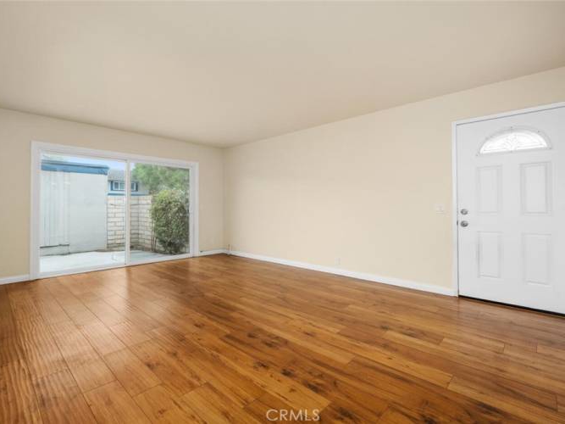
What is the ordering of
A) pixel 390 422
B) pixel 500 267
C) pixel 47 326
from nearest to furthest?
pixel 390 422 < pixel 47 326 < pixel 500 267

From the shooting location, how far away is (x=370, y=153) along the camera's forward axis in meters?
4.22

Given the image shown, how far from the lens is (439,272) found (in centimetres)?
359

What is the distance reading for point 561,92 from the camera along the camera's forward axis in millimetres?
2866

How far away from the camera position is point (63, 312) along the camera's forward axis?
292 cm

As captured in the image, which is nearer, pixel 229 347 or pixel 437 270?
pixel 229 347

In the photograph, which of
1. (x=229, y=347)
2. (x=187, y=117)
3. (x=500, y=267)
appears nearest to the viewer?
(x=229, y=347)

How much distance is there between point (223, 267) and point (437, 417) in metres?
4.16

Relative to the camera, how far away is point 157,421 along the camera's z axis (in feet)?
4.70

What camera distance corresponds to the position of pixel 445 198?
3548 millimetres

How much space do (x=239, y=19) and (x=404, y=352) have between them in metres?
2.90

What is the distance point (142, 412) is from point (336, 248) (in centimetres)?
360

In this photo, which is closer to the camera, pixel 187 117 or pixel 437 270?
pixel 437 270

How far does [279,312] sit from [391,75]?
113 inches

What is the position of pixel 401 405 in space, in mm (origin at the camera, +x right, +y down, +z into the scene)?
(677, 1097, 1558)

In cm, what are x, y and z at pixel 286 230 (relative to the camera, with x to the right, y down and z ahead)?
(8, 36, 547)

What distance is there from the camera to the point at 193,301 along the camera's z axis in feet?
10.7

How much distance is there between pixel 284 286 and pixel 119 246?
3.38 m

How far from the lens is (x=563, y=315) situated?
112 inches

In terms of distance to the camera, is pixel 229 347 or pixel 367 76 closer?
pixel 229 347

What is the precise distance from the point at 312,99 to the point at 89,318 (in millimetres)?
3657

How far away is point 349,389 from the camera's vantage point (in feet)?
5.56

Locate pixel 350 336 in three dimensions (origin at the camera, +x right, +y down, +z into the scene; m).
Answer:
(0.59, 1.08, 2.40)
